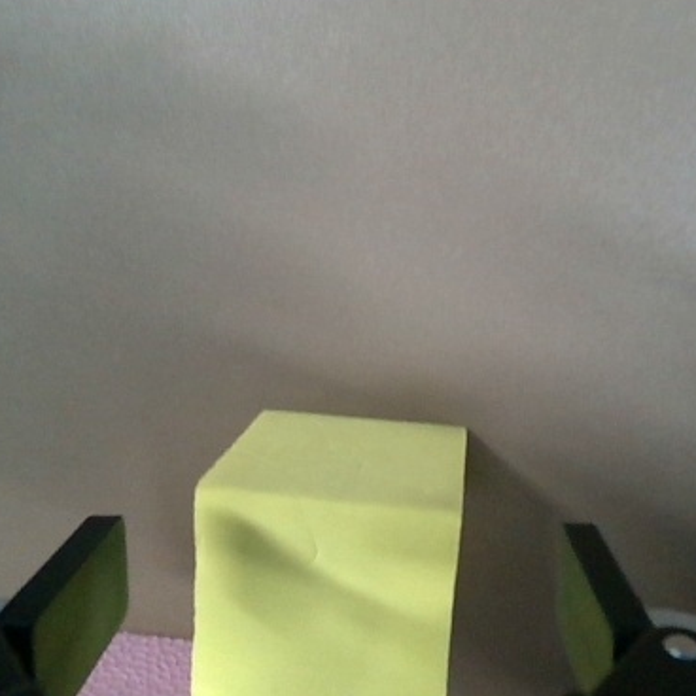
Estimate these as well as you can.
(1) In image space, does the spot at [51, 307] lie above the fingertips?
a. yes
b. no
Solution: a
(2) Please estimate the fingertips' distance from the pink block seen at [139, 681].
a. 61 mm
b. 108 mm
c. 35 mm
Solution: b
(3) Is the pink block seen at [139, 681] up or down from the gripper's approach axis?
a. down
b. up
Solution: a
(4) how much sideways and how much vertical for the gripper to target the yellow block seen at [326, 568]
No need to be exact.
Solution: Left 5 mm, then down 5 mm.
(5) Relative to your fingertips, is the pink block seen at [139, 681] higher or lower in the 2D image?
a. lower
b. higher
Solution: a
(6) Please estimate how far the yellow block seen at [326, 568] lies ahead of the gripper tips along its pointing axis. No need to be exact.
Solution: 6 mm.
